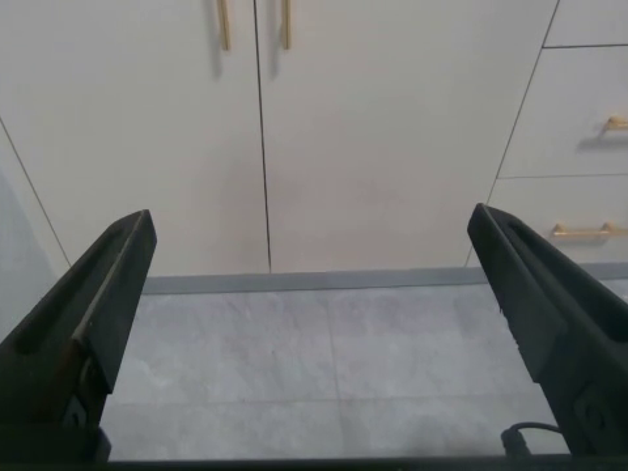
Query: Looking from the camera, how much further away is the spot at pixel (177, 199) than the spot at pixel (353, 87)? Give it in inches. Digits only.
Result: 3.9
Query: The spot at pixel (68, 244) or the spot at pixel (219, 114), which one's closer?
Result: spot at pixel (219, 114)
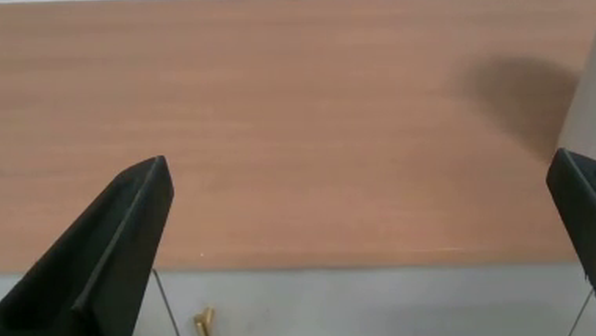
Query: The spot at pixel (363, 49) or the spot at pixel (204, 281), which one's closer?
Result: spot at pixel (204, 281)
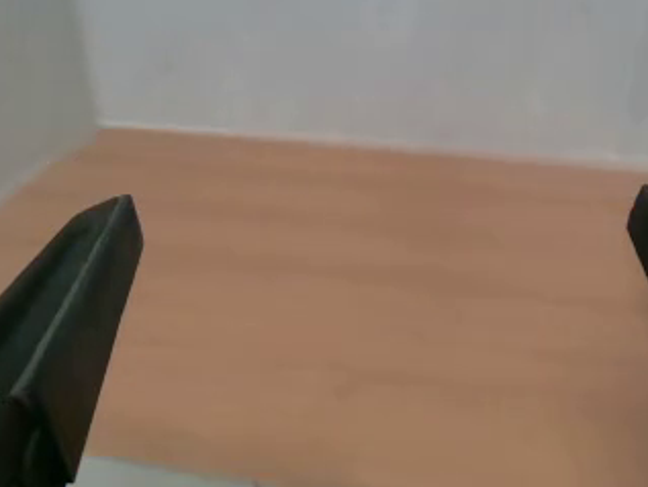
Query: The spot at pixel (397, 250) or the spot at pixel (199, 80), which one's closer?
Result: spot at pixel (397, 250)
